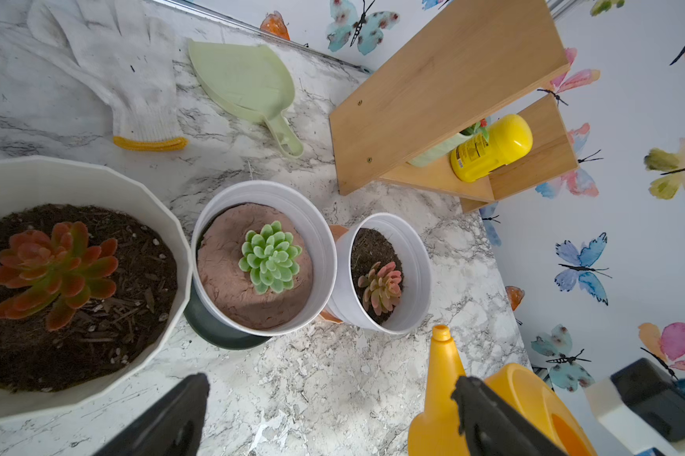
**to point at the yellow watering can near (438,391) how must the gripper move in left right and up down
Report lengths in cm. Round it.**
right by 9, down by 13

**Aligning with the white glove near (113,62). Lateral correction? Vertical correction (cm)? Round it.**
left by 25, up by 12

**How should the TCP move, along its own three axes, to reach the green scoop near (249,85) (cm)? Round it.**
left by 12, up by 10, forward by 40

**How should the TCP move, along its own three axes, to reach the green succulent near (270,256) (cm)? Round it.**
left by 5, down by 3, forward by 14

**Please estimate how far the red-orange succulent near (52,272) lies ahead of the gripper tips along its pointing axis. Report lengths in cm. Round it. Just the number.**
8

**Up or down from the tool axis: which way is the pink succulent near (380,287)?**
down

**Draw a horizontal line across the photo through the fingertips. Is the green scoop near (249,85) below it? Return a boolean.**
False

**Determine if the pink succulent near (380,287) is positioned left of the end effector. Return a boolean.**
False

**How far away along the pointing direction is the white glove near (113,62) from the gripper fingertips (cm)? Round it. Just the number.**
29

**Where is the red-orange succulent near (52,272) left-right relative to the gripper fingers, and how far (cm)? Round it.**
left by 17

